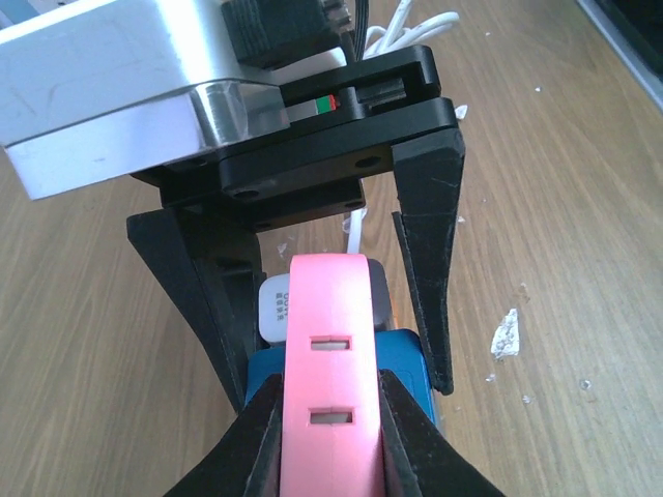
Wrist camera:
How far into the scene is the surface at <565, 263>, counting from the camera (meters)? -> 0.224 m.
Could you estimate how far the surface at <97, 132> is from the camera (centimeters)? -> 6.0 cm.
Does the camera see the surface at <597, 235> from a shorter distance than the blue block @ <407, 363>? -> Nope.
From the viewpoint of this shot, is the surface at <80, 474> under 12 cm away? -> Nope.
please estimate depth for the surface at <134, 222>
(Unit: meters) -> 0.124 m.
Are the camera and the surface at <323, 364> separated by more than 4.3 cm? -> Yep.
